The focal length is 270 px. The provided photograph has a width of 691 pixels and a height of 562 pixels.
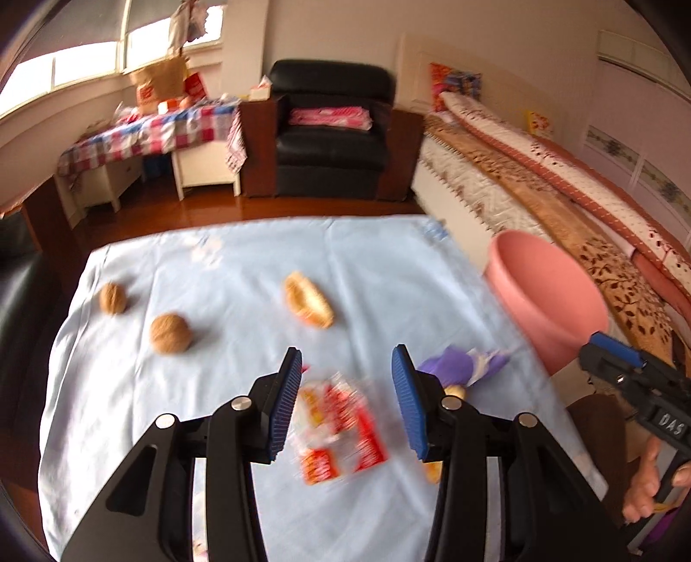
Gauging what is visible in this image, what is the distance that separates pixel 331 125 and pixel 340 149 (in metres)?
0.22

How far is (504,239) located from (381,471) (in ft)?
1.13

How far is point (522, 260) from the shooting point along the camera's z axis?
0.38 meters

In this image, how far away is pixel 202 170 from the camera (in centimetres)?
120.2

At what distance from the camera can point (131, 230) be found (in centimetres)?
106.8

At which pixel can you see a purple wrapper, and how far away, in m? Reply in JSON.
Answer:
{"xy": [462, 368], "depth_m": 0.180}

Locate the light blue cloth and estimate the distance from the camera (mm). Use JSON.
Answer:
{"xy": [241, 355], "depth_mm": 203}

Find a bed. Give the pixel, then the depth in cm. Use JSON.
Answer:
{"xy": [561, 203], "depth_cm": 61.3}

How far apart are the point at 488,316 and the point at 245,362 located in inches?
9.59

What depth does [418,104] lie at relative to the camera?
150.7 cm

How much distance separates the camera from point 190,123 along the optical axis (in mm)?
957

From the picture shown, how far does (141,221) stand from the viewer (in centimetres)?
112.0

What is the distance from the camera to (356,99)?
4.556 ft

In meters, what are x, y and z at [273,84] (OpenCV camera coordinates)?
(-0.457, -1.255, 1.267)

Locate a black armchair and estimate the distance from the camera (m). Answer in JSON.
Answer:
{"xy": [332, 130], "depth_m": 1.207}

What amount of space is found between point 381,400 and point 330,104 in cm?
168.6

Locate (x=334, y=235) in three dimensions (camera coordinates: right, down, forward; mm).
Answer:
(-15, -60, 316)

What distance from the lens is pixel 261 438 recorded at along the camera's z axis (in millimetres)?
66

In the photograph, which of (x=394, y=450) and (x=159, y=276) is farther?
(x=159, y=276)

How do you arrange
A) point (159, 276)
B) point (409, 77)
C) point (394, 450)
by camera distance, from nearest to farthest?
point (394, 450), point (159, 276), point (409, 77)

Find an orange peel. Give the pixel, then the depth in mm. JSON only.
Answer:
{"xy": [308, 301], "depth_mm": 243}

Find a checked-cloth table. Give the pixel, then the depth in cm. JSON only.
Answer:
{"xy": [150, 130], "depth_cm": 89.7}
